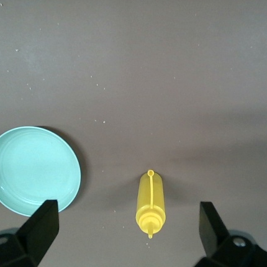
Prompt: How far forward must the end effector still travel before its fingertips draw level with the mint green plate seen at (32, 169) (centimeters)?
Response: 34.3 cm or so.

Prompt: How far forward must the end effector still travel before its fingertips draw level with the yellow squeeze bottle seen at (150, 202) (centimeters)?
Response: 22.3 cm or so.

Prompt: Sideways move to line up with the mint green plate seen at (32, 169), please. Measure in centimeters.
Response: It's 23.3 cm to the left.

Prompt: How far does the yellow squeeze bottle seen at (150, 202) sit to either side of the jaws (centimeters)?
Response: From here, 1.8 cm to the right.

